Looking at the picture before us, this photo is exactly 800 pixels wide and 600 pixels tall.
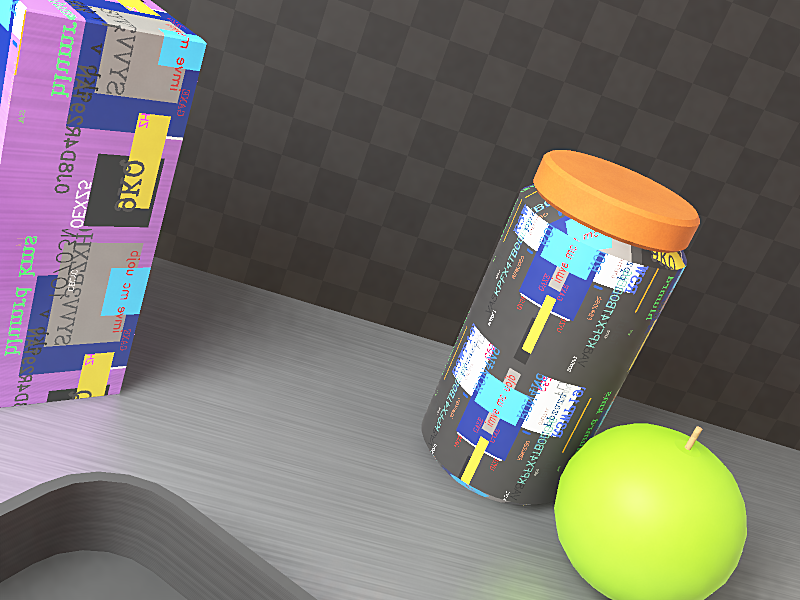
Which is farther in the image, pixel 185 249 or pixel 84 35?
pixel 185 249

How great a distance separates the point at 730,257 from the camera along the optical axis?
1.882 ft

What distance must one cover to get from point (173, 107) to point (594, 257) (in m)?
0.169

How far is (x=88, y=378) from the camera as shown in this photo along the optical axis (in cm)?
36.1

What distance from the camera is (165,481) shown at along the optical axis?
33.9 centimetres

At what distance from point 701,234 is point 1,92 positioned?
429 millimetres

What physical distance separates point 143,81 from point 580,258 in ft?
0.579

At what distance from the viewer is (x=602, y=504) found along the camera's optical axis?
1.118ft

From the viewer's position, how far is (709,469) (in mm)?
346

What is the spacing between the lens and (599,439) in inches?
14.36

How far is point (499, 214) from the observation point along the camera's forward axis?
55.7 cm

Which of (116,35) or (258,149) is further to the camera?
(258,149)

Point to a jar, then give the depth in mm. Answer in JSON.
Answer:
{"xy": [556, 325], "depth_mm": 358}

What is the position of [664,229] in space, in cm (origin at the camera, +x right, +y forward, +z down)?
(10.4, 34.4, -2.8)

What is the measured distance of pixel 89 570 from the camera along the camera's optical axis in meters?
0.285

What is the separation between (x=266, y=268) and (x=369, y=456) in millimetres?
208

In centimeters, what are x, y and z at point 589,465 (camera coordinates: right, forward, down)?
(7.7, 35.4, 6.7)

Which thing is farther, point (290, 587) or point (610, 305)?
point (610, 305)
